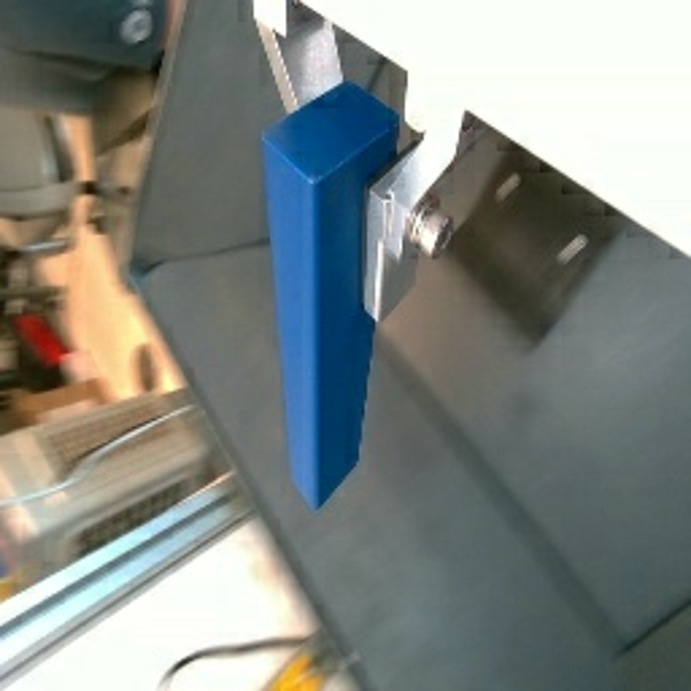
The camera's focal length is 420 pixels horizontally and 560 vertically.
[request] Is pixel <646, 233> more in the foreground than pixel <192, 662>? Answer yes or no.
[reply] Yes
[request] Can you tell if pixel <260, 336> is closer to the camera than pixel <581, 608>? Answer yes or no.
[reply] No
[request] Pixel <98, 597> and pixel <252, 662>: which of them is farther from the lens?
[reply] Pixel <252, 662>
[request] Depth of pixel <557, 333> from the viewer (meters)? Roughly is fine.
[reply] 0.41 m
